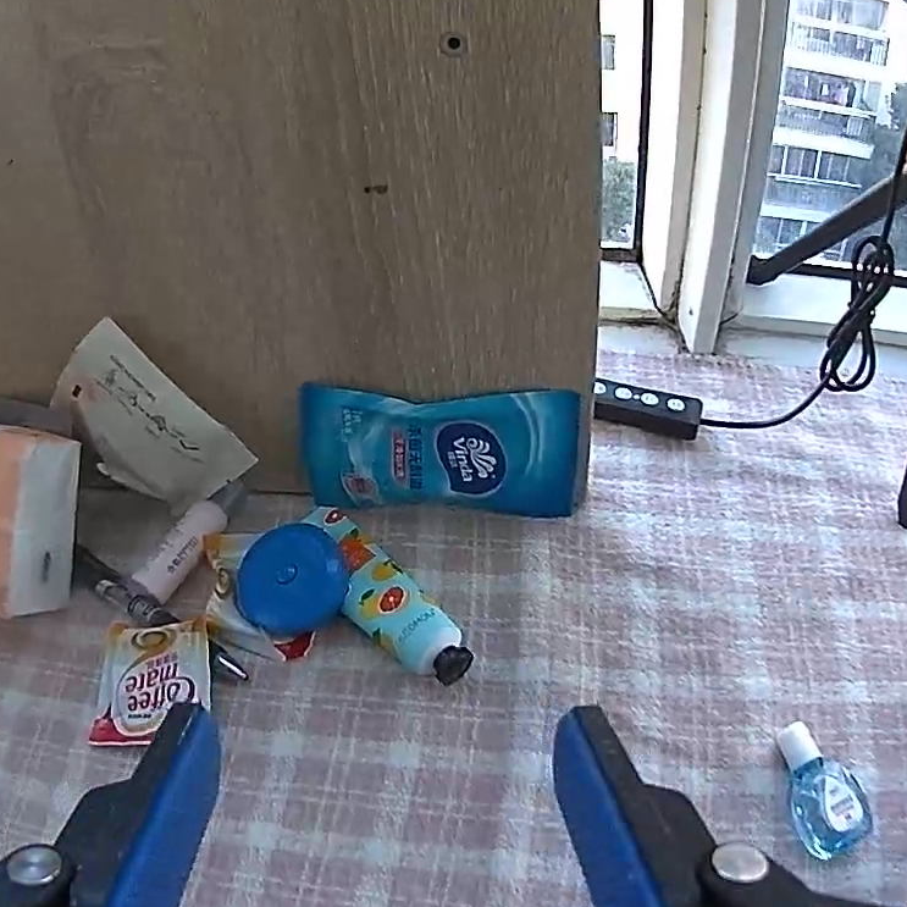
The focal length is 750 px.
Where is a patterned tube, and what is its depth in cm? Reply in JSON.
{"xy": [394, 610], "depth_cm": 30.8}
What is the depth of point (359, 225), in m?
0.27
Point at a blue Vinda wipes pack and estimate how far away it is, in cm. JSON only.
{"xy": [444, 448], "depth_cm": 32.7}
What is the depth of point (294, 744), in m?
0.30
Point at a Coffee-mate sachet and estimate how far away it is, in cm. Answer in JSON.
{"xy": [147, 679], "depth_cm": 31.3}
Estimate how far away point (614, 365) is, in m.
0.40
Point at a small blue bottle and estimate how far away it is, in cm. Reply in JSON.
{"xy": [822, 795], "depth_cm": 23.5}
